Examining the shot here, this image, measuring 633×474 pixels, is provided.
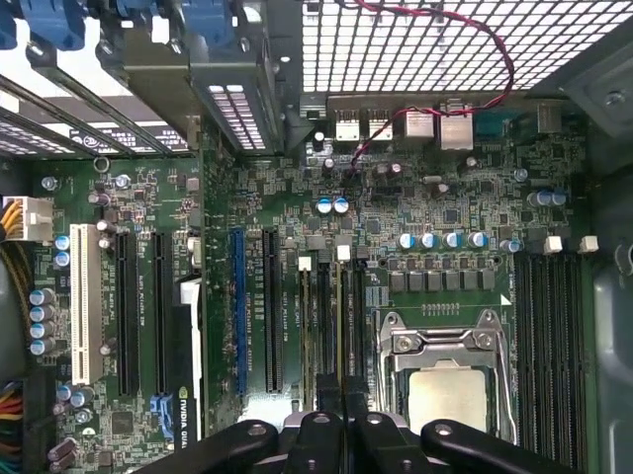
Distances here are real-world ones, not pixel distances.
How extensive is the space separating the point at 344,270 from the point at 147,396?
13.2cm

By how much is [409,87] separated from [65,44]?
0.453 ft

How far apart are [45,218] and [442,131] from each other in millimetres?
215

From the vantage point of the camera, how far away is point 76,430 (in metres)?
0.219

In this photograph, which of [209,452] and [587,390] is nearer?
[209,452]

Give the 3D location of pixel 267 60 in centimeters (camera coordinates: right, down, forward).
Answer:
(-1.5, -5.9, 12.6)

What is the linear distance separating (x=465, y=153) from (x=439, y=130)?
2.0 cm

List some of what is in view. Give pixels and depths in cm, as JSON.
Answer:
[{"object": "processor socket", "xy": [446, 381], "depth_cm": 21.6}]

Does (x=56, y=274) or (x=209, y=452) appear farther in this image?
(x=56, y=274)

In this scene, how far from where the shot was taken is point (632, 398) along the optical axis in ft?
0.676

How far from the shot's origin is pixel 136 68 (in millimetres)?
115

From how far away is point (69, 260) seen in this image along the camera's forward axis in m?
0.212

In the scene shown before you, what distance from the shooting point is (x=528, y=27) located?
0.134 m

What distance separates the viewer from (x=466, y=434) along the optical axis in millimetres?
100

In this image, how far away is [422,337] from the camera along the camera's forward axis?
219 mm

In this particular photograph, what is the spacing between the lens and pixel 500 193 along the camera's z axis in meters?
0.227

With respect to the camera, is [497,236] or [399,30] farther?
[497,236]

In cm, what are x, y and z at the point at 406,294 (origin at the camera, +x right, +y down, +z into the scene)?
(5.3, 3.0, 22.4)
